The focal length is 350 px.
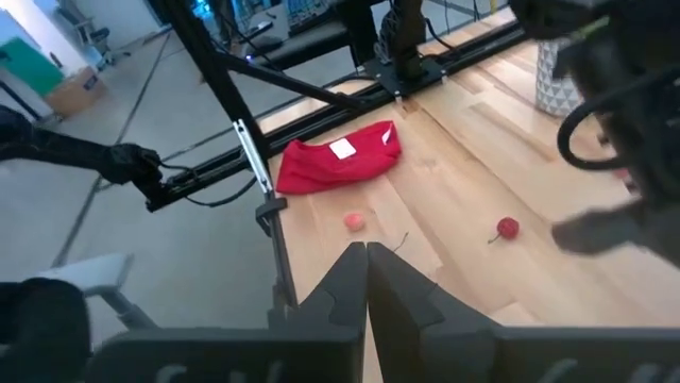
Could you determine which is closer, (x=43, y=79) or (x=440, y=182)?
(x=440, y=182)

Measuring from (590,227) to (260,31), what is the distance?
1.224 meters

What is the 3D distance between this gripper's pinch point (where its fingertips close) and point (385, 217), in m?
0.421

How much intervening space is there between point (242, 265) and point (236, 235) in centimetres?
22.5

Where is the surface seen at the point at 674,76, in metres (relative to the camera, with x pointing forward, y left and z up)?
(0.198, -0.195, 0.068)

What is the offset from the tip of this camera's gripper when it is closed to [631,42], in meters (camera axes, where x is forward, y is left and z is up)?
(0.096, -0.166, 0.109)

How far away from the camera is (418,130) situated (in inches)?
25.57

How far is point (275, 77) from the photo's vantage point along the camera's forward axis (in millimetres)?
654

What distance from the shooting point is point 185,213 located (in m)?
2.165

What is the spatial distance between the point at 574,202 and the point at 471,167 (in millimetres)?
148

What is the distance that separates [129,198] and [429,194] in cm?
263.4

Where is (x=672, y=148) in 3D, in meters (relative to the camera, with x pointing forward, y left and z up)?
(0.211, -0.207, 0.028)

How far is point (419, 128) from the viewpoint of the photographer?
2.144ft

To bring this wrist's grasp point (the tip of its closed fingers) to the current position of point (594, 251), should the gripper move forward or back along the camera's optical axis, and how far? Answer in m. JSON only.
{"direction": "forward", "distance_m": 0.120}

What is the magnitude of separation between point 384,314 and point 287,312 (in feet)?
1.123

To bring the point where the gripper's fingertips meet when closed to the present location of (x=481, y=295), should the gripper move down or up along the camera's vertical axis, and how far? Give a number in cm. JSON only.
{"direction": "down", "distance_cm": 9.8}

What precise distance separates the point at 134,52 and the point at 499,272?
693.1 cm

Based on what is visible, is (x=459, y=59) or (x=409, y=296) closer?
(x=409, y=296)

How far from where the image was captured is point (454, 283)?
0.416 metres

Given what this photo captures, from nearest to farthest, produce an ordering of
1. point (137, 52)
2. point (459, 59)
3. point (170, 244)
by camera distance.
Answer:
1. point (459, 59)
2. point (170, 244)
3. point (137, 52)

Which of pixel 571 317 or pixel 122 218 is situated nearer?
pixel 571 317

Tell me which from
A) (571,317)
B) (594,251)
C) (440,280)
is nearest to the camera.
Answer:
(594,251)

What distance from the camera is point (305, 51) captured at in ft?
3.352

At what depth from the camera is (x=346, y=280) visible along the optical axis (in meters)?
0.077

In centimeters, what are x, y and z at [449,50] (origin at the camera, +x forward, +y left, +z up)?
(78.2, -25.7, 32.5)

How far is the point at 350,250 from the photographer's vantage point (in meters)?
0.099

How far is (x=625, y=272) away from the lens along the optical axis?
14.22 inches
